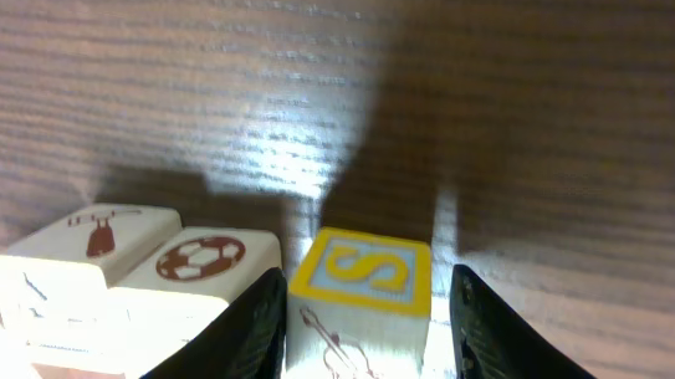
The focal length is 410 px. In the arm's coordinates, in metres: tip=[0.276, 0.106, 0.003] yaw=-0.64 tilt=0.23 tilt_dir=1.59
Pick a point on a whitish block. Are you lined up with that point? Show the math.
Whitish block: at (361, 283)
Going straight down, the gripper lands at: (360, 301)
Offset right in the picture ≈ 0.001 m
Offset up in the picture ≈ 0.008 m
Picture right, in the arm's axes = (cos(yaw), sin(yaw)) = (cos(-0.64), sin(-0.64)) = (0.802, -0.597)
Picture up, in the arm's axes = (-sin(yaw), cos(yaw)) = (0.597, 0.802)
Move = offset right * picture right + offset up * picture up = 0.001 * (0.802, -0.597) + 0.008 * (0.597, 0.802) = (0.006, 0.006) m
New position = tip + move = (0.276, 0.106) + (0.006, 0.006) = (0.282, 0.112) m
Distance to move = sqrt(0.006^2 + 0.006^2) = 0.008 m
Lined up (within 0.02 m)? 0.008 < 0.02, so yes
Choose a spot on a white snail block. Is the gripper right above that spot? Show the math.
White snail block: at (200, 271)
Going straight down, the gripper lands at: (360, 301)
Offset right in the picture ≈ -0.038 m
Offset up in the picture ≈ 0.006 m
Picture right, in the arm's axes = (cos(yaw), sin(yaw)) = (cos(-0.64), sin(-0.64)) = (0.802, -0.597)
Picture up, in the arm's axes = (-sin(yaw), cos(yaw)) = (0.597, 0.802)
Move = offset right * picture right + offset up * picture up = -0.038 * (0.802, -0.597) + 0.006 * (0.597, 0.802) = (-0.027, 0.027) m
New position = tip + move = (0.276, 0.106) + (-0.027, 0.027) = (0.249, 0.133) m
Distance to move = sqrt((-0.027)^2 + 0.027^2) = 0.038 m
Lined up (within 0.02 m)? 0.038 >= 0.02, so no
